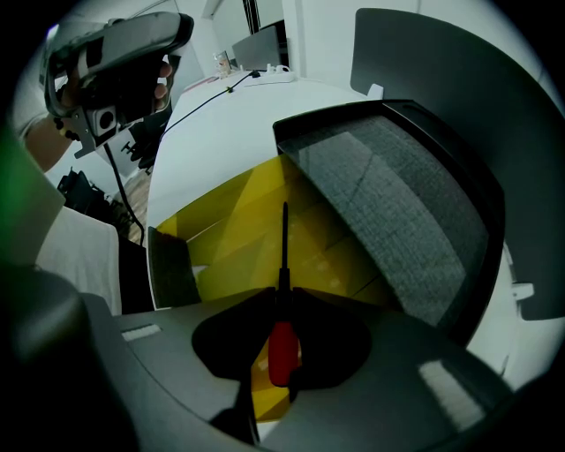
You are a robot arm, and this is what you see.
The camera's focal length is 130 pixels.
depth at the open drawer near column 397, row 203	7.4 centimetres
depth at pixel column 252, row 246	13.5 centimetres
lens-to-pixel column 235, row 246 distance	13.7 centimetres
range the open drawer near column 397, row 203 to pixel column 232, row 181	13.5 centimetres
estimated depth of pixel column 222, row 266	13.1 centimetres
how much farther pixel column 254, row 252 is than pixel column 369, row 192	5.3 centimetres
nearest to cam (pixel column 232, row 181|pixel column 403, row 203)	Pixel column 403, row 203
